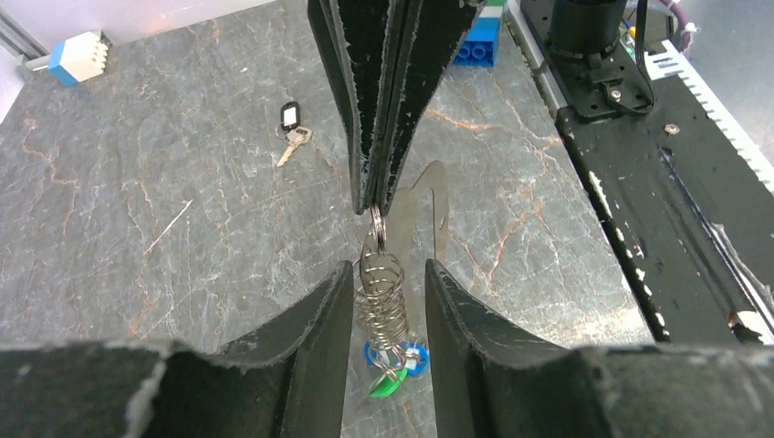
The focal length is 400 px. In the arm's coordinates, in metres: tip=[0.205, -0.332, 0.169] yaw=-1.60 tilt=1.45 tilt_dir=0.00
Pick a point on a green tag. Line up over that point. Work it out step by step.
Green tag: pixel (385, 387)
Where the gripper would land: (392, 276)
Gap right in the picture ≈ -0.040 m
Gap up in the picture ≈ -0.017 m
Picture right, in the arm's axes = (cos(yaw), sin(yaw)) = (cos(-1.60), sin(-1.60)) = (-0.029, -1.000)
Picture up, in the arm's axes = (-sin(yaw), cos(yaw)) = (1.000, -0.029)
Move = gap right · picture right + gap up · picture up = -0.040 · (-0.029, -1.000) + (-0.017) · (1.000, -0.029) = (-0.016, 0.040) m
Target = tip + move = (0.205, -0.332) + (-0.016, 0.040) = (0.189, -0.292) m
Length of the move = √((-0.016)² + 0.040²) = 0.043 m
Already lined up (within 0.02 m)? 0.043 ≥ 0.02, so no
